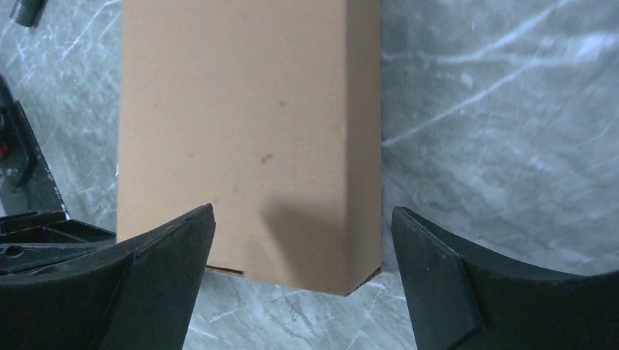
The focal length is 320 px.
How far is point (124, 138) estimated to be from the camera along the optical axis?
0.748ft

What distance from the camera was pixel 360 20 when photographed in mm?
169

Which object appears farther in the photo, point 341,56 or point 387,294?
point 387,294

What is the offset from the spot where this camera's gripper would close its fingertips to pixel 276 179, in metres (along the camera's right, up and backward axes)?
(-0.015, 0.015, -0.016)

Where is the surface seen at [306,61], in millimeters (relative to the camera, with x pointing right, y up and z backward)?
(-4, 56, -158)

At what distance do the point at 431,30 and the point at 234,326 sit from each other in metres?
0.259

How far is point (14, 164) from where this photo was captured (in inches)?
17.18

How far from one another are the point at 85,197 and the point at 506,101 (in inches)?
16.83

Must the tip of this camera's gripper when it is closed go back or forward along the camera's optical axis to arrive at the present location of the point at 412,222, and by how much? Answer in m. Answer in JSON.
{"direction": "back", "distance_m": 0.032}

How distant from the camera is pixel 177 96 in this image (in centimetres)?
20.2

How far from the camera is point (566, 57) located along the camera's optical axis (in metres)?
0.159

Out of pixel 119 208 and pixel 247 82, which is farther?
pixel 119 208

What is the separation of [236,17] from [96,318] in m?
0.166

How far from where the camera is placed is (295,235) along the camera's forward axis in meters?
0.159

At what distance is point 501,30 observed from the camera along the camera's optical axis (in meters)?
0.173

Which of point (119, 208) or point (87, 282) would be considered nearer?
point (87, 282)

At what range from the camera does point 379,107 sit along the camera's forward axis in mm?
200

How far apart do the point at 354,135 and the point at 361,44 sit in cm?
5.2

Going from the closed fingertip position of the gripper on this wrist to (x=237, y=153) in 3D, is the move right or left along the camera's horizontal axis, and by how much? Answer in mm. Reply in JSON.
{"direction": "left", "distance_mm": 38}

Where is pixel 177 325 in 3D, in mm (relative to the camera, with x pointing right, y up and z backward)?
(-48, -52, -108)

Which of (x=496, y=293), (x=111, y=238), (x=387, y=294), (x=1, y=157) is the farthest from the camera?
(x=1, y=157)

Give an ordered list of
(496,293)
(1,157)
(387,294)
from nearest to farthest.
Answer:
(496,293) → (387,294) → (1,157)

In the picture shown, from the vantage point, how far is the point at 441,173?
0.185 metres

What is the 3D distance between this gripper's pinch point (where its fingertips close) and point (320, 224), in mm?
11

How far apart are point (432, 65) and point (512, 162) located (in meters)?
0.072

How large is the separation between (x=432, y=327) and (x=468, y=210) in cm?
9.8

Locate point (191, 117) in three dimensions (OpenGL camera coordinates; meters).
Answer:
(-0.077, 0.035, -0.196)
